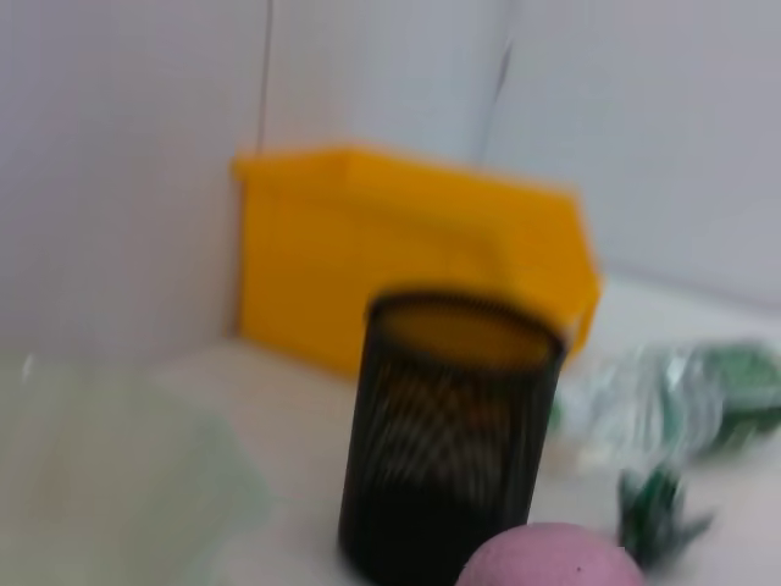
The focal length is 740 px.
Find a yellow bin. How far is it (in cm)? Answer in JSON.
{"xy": [348, 225], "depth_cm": 43.0}
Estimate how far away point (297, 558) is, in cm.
30.7
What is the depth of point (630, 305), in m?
0.687
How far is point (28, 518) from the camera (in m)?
0.303
